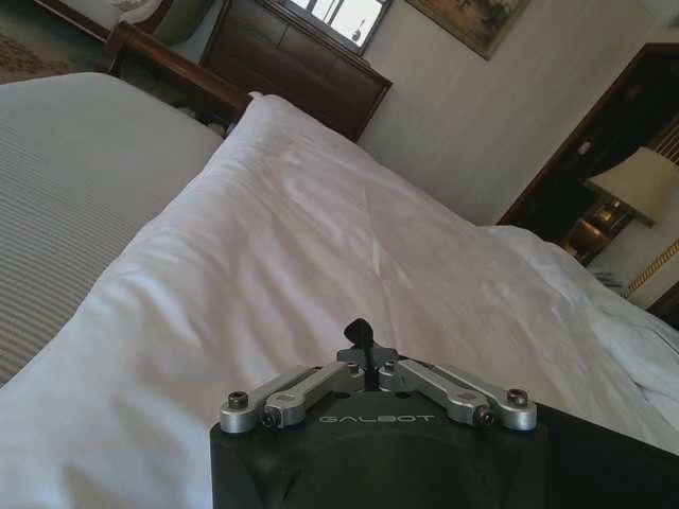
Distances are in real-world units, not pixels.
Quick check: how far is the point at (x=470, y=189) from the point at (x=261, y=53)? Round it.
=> ~2.0 meters
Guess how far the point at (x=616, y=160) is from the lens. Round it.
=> ~3.3 meters
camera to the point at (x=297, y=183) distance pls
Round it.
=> ~0.8 meters
